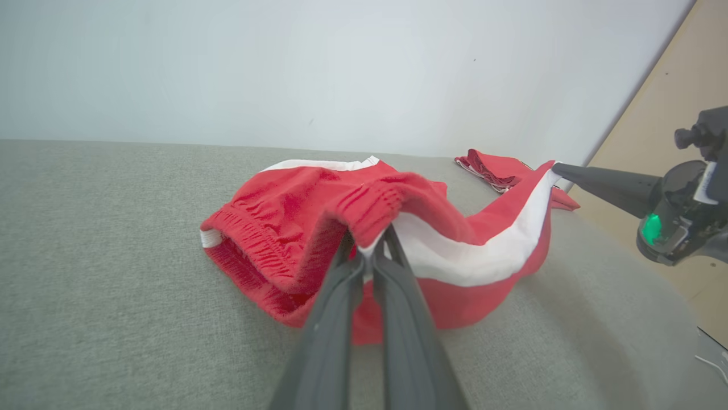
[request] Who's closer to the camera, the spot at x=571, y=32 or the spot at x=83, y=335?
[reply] Of the two, the spot at x=571, y=32 and the spot at x=83, y=335, the one nearest the camera is the spot at x=83, y=335.
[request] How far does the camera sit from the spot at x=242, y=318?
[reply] The spot at x=242, y=318 lies at roughly 0.188 m from the camera.
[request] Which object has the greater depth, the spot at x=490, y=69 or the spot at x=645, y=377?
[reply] Comparing the spot at x=490, y=69 with the spot at x=645, y=377, the object at greater depth is the spot at x=490, y=69.
